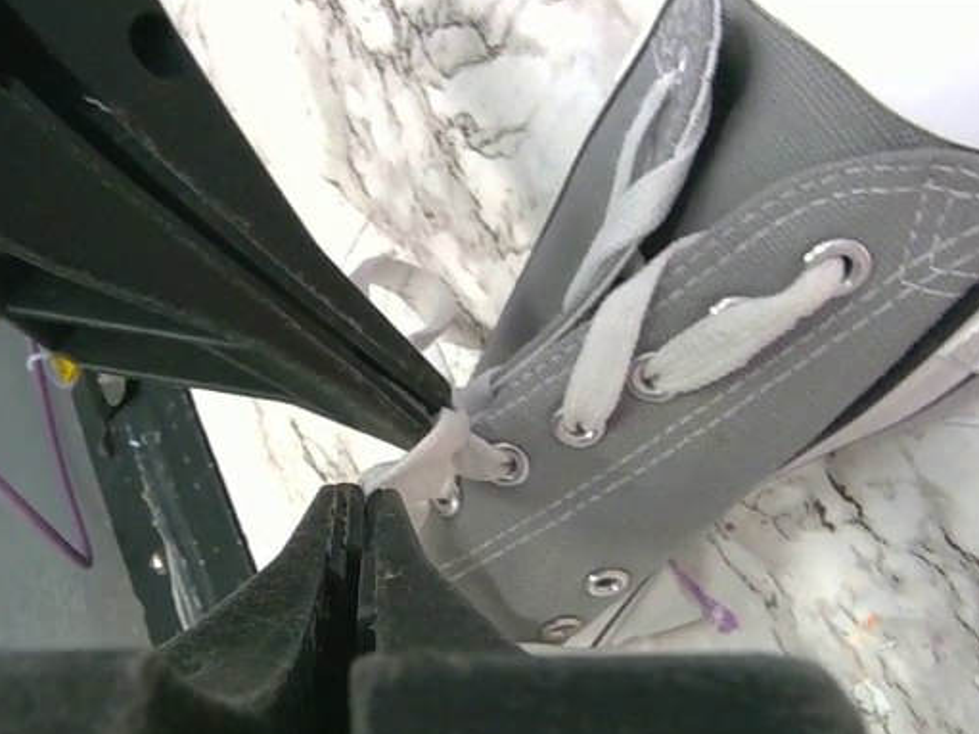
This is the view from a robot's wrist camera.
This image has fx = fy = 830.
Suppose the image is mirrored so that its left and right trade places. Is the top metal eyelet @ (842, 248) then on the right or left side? left
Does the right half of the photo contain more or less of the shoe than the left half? more
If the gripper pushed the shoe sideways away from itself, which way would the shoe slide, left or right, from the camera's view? right
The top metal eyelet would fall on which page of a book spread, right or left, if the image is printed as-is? right
